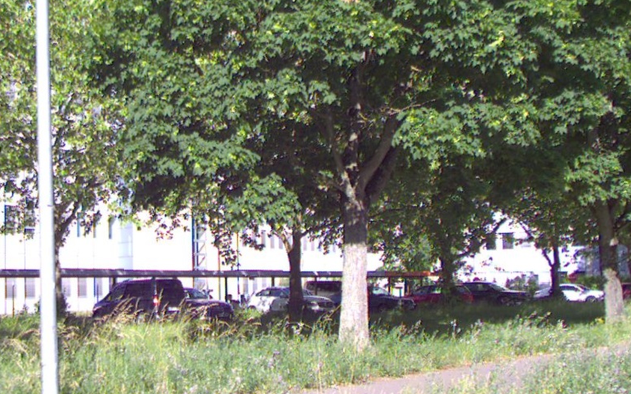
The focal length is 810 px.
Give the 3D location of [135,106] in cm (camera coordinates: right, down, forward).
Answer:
(-272, -134, 1217)

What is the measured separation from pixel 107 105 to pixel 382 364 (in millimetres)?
9972

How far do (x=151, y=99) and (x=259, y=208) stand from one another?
220cm

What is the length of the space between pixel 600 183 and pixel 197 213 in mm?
10036

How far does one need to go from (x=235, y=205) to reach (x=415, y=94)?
3.40 m

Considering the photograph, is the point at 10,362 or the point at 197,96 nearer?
the point at 10,362

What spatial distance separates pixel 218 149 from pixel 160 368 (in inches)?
131

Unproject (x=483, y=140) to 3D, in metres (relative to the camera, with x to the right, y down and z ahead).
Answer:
(2.24, -0.74, 12.29)

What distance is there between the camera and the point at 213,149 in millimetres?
11621

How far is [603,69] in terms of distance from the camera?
624 inches

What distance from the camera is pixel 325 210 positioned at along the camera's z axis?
65.7 feet

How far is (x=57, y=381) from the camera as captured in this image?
7612 millimetres

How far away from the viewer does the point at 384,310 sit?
112ft

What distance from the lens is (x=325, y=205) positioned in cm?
1989

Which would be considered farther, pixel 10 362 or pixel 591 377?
pixel 591 377

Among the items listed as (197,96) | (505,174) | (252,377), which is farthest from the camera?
(505,174)

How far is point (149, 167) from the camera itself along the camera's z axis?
1194 centimetres

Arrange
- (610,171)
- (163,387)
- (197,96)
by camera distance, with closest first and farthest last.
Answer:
1. (163,387)
2. (197,96)
3. (610,171)

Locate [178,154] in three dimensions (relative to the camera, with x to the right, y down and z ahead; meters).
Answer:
(-2.02, -0.62, 12.03)

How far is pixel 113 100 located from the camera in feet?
61.9

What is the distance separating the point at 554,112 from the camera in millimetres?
13149

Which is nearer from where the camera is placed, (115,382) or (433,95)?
(115,382)

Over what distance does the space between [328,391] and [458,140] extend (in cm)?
377
